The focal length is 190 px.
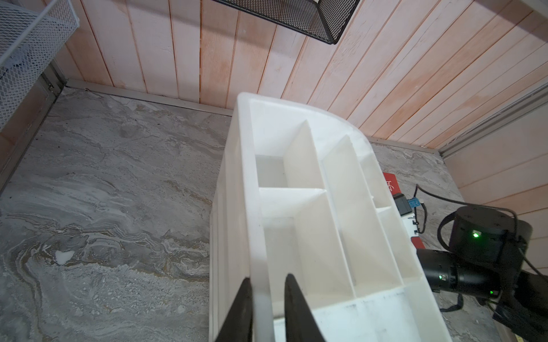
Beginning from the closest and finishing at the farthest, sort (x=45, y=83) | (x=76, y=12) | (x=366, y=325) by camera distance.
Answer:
(x=366, y=325) → (x=76, y=12) → (x=45, y=83)

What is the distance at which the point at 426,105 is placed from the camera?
55.2 centimetres

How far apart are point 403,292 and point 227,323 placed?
17.6cm

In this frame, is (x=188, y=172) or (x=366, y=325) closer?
(x=366, y=325)

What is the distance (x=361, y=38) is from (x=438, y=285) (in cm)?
43.5

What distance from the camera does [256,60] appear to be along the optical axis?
1.361 ft

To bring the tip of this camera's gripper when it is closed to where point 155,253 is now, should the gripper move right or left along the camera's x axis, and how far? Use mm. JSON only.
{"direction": "left", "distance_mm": 179}

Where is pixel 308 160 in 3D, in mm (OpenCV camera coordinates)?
(34, -11, 165)

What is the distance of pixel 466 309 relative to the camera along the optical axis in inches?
17.10

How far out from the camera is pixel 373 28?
0.382 m

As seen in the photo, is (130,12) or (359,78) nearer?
(130,12)

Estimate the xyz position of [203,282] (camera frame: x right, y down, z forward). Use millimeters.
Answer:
(-104, 159, 304)

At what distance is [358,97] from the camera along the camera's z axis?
51.2 centimetres

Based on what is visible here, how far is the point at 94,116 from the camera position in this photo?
37.1 centimetres

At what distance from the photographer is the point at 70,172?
0.316 m

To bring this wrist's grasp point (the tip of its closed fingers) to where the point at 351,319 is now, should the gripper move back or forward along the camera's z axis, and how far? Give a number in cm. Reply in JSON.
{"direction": "forward", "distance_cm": 5.5}

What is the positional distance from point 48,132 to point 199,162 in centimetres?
25.4

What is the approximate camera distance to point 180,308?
0.281 meters

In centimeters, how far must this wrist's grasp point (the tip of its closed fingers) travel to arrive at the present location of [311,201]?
7.6

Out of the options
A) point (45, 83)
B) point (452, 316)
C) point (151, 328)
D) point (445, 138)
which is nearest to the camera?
point (151, 328)

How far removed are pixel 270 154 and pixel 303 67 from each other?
0.327 metres

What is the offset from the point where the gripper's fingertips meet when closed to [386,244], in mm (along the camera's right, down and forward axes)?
(95, 3, 61)

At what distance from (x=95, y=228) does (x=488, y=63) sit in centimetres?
87.2

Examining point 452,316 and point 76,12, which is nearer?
point 76,12

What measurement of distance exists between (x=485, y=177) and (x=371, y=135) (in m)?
0.389

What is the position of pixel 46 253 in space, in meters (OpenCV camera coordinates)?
(-0.307, 0.101, 0.264)

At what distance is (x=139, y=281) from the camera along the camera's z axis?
11.05 inches
